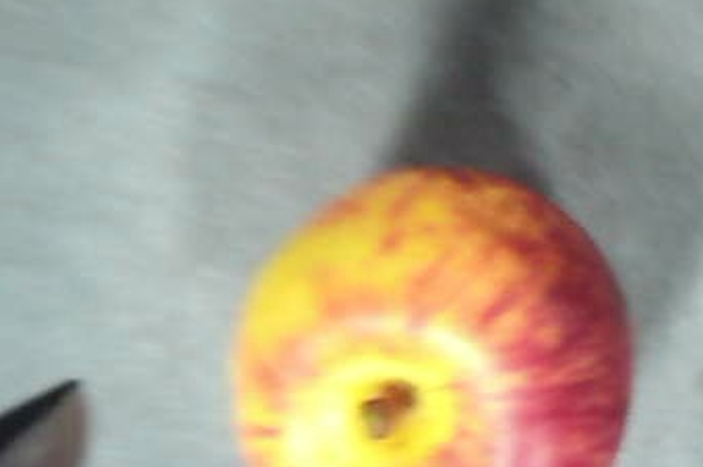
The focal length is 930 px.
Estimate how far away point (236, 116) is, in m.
0.22
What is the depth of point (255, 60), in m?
0.22
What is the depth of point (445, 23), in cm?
20.8
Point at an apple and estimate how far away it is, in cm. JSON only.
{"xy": [433, 352], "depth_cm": 14.4}
